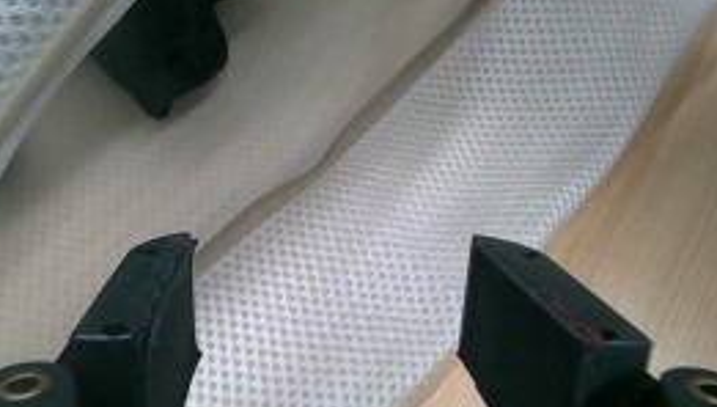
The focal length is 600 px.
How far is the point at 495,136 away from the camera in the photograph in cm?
25.1

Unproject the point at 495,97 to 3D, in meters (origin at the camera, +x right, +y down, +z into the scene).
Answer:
(0.055, -0.043, 0.261)

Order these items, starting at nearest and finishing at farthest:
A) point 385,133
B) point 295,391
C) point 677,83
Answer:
point 295,391 → point 385,133 → point 677,83

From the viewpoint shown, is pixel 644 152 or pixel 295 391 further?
pixel 644 152

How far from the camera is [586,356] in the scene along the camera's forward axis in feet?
0.245

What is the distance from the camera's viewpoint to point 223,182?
0.211m

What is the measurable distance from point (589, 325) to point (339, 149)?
15.9 cm

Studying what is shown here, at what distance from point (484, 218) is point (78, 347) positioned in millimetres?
180

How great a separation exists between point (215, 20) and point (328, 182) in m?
0.076

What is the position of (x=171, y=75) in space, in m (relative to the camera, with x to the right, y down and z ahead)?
(-0.069, -0.047, 0.217)

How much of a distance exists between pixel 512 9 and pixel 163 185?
174 millimetres

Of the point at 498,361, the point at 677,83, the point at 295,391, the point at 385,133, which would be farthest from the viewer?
the point at 677,83

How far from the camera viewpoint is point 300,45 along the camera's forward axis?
9.89 inches

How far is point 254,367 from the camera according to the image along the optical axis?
0.177 meters

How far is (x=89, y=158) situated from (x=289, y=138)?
7.4 cm

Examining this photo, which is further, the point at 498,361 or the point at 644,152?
the point at 644,152

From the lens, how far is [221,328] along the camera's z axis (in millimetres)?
181

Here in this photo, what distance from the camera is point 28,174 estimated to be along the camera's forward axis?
0.195 metres

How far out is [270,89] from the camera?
9.32 inches

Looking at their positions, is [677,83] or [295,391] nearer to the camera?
[295,391]

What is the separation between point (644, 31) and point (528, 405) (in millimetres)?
244

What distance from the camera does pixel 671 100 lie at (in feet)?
0.960

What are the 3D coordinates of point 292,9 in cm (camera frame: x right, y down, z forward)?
(-2.9, -8.2, 25.9)
